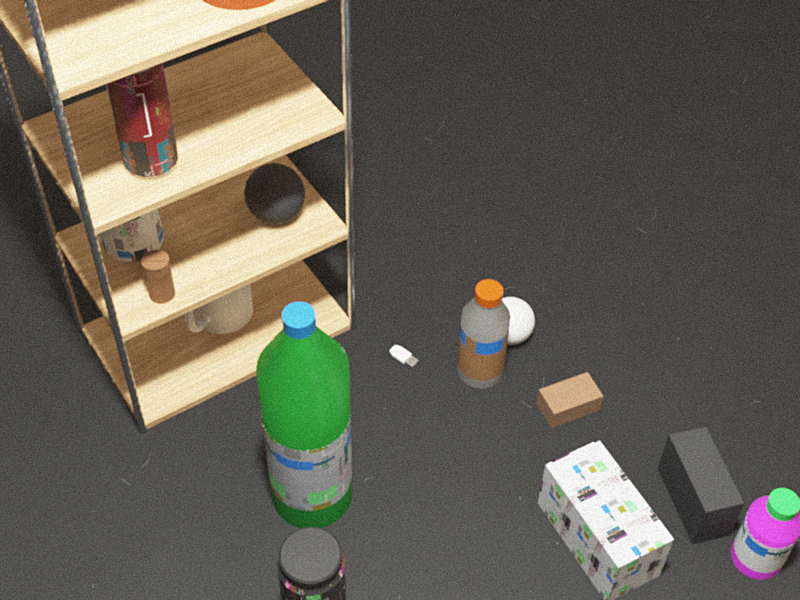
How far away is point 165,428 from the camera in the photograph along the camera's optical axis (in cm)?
137.3

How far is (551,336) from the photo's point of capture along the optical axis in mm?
1467

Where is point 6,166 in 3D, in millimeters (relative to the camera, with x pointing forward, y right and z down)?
(1638, -533, -181)

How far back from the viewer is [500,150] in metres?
1.675

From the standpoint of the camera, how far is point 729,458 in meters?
1.360

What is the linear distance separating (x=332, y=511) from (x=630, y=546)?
0.311m

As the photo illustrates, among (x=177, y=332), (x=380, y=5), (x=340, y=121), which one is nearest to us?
(x=340, y=121)

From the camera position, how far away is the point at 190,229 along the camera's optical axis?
1.337 metres

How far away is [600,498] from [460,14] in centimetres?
91.1

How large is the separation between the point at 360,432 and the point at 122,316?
30.2 cm

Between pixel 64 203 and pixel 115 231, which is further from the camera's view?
pixel 64 203

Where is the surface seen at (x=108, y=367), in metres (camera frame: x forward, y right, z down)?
(1.415, -0.341, 0.079)

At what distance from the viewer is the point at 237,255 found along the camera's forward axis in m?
1.313

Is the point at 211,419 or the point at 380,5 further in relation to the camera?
the point at 380,5

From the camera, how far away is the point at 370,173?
1.641m

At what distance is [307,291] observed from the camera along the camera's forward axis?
4.903 feet

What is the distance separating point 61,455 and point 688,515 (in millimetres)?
689
